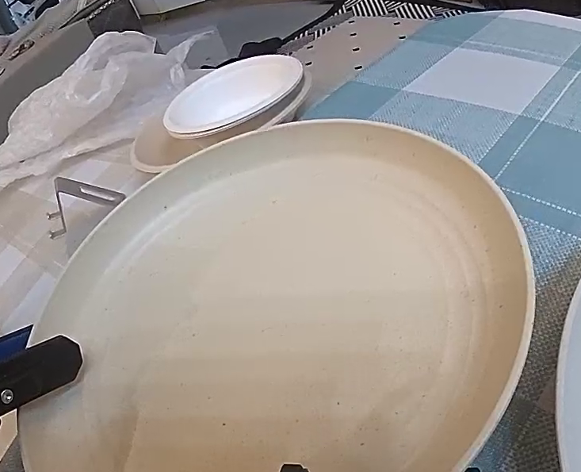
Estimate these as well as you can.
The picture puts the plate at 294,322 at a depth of 18.8 cm.
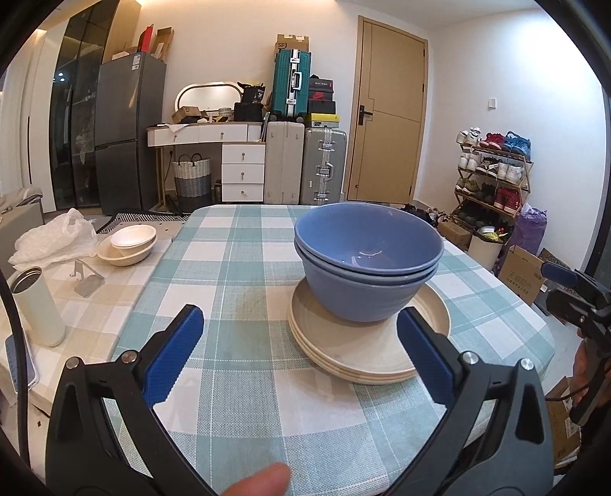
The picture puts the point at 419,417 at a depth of 18.5 cm.
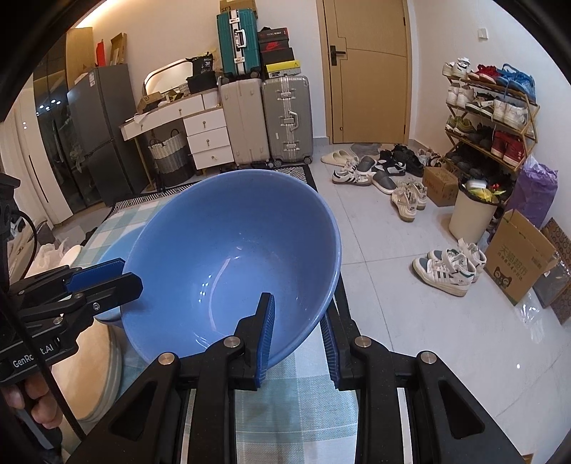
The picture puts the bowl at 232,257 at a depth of 23.5 cm.
